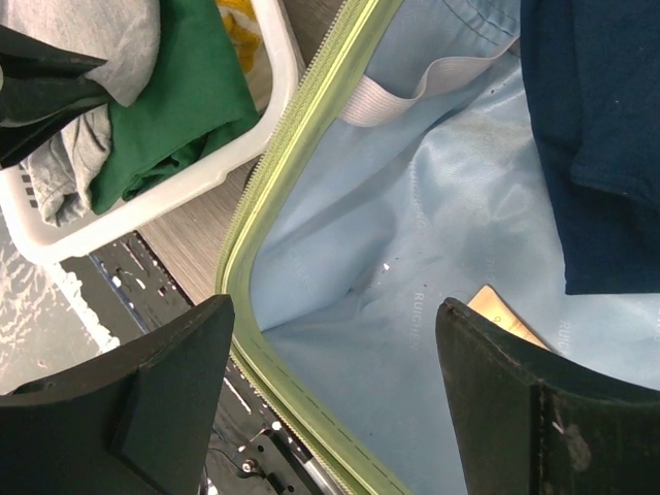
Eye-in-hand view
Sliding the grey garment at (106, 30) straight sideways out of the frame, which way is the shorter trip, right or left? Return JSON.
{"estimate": "left"}
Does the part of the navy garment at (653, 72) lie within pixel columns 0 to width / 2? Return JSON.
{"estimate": "no"}
